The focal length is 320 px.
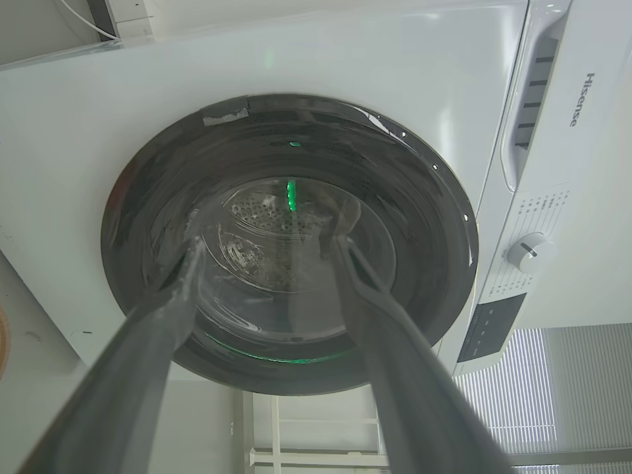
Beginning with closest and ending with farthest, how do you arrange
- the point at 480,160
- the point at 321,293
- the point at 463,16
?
the point at 463,16 → the point at 480,160 → the point at 321,293

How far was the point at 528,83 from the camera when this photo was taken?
0.357 meters

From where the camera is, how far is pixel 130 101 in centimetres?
32.5

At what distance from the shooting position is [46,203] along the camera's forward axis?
0.401 meters

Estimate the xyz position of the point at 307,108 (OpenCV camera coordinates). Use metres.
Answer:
(-0.009, -0.126, 0.314)

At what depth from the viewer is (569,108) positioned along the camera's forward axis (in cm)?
38.2

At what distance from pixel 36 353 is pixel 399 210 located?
2.218 ft

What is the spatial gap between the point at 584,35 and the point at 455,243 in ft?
0.817

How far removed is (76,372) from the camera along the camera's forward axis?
0.623 metres

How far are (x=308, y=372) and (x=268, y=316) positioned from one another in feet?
0.372

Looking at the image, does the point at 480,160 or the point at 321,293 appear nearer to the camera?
the point at 480,160

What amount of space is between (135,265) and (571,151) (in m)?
0.572

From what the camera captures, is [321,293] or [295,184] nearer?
[295,184]

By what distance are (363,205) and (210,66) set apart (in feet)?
0.765

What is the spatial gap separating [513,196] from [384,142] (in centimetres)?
21.5

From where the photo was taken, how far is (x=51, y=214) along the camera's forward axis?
1.348 feet

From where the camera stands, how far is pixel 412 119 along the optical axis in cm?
34.7

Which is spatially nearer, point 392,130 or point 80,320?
point 392,130

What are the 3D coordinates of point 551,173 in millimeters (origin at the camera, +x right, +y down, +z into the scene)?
(292, -80, 430)

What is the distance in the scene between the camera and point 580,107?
382 mm

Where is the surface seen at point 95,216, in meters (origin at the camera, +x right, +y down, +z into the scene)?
(-0.305, -0.028, 0.411)

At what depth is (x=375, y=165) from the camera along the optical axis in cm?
35.8

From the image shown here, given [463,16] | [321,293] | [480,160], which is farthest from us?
[321,293]
